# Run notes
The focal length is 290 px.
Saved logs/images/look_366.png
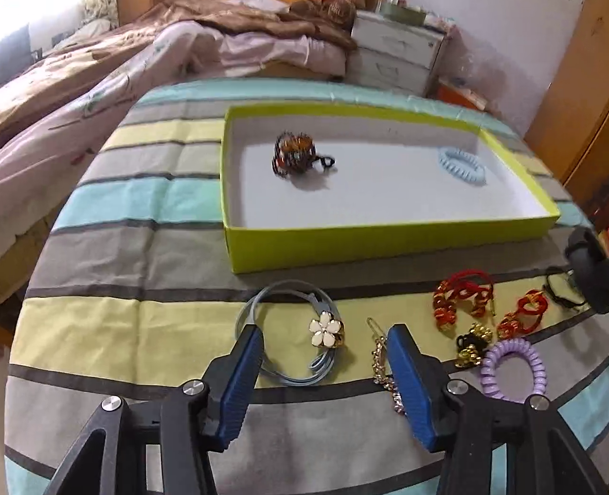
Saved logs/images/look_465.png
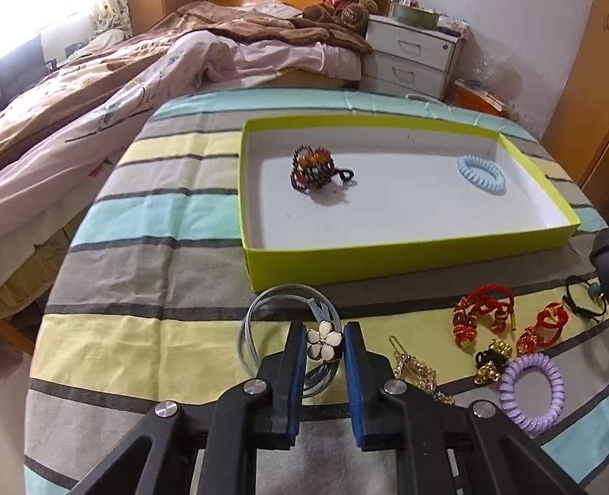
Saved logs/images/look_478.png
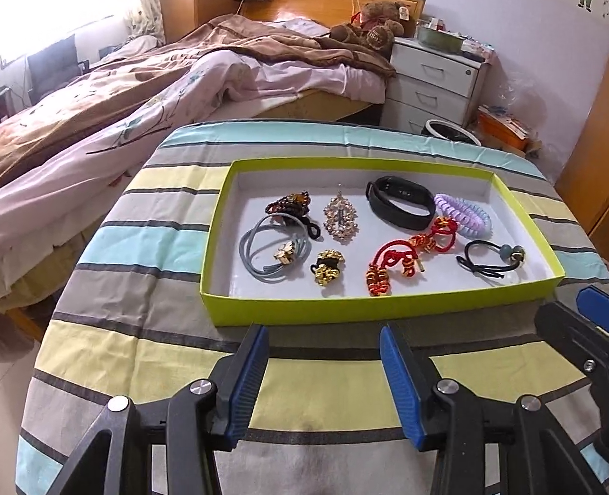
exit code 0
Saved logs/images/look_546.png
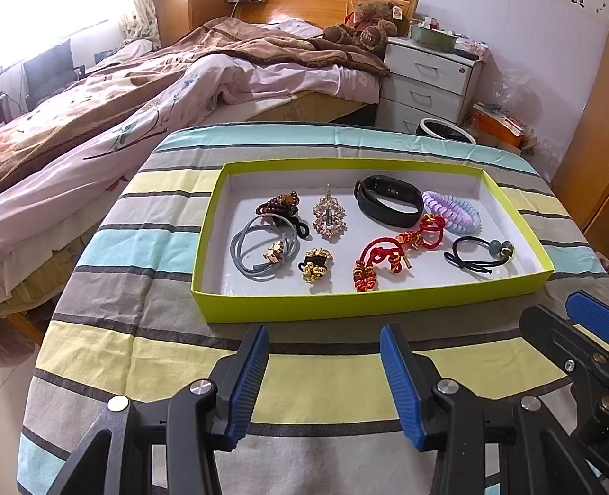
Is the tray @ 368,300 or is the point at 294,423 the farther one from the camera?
The tray @ 368,300

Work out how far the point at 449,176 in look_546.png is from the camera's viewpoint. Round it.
28 cm

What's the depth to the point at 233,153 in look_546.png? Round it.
33 cm

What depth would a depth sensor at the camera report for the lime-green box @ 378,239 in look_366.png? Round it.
15 cm

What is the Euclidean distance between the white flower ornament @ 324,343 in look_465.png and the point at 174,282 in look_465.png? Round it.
9 cm

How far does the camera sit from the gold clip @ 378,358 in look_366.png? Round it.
13 cm

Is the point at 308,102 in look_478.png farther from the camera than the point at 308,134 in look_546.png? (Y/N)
Y

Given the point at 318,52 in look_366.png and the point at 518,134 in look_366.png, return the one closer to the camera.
The point at 318,52 in look_366.png

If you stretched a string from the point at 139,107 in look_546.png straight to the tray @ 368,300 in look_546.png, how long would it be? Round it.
82 cm

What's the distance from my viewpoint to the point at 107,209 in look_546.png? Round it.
54 cm

